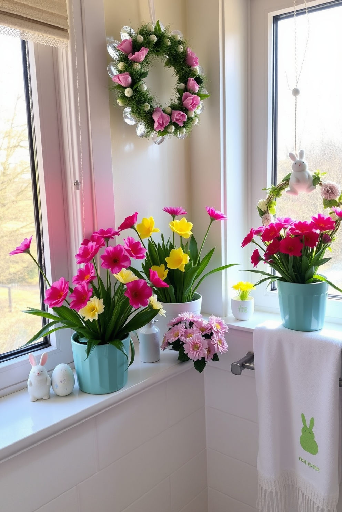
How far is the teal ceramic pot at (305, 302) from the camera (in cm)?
118.2
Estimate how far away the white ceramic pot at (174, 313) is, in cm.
130.4
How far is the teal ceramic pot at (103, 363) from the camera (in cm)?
107.1
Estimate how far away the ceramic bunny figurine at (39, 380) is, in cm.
105.5
